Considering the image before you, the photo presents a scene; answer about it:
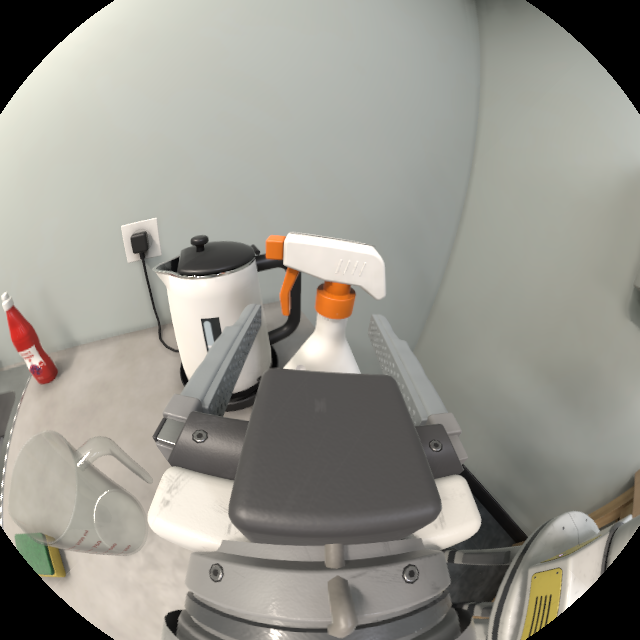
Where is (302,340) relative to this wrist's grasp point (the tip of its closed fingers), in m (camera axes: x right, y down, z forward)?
(-0.034, 0.044, 0.313)

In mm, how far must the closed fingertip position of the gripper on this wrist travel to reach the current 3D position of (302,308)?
494

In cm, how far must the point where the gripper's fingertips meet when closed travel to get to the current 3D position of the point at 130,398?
38.0

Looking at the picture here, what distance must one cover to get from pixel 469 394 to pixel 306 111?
1246 millimetres

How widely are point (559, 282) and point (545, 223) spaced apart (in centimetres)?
21.3

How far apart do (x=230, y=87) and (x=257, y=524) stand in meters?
0.553

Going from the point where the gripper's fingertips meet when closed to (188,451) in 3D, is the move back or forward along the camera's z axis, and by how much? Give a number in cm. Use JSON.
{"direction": "back", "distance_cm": 12.3}

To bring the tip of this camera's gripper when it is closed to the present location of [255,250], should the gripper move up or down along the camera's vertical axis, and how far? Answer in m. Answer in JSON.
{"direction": "up", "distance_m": 0.091}

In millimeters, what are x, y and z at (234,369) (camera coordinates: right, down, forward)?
(-42, 24, 106)

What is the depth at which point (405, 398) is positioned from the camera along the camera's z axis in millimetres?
94

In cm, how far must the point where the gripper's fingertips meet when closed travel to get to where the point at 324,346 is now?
4.5

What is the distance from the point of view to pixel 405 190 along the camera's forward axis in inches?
23.24

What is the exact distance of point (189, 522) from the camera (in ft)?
0.094

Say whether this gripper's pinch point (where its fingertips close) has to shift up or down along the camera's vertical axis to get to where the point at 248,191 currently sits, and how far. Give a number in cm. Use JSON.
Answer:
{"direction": "up", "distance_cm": 26.7}

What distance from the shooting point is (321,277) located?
0.558ft

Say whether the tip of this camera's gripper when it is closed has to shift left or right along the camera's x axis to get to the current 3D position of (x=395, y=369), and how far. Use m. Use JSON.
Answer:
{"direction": "right", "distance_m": 0.042}

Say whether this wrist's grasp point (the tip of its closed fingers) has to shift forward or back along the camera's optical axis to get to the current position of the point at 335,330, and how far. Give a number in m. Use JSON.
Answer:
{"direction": "forward", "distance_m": 0.028}

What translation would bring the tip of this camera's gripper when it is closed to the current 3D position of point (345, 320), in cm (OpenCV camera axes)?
(2.5, 0.1, 2.8)

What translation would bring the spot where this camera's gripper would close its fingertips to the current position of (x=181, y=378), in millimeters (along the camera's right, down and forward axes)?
(-229, 99, 159)

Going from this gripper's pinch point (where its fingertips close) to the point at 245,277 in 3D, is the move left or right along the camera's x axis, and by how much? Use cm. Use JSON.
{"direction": "left", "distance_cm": 8.6}
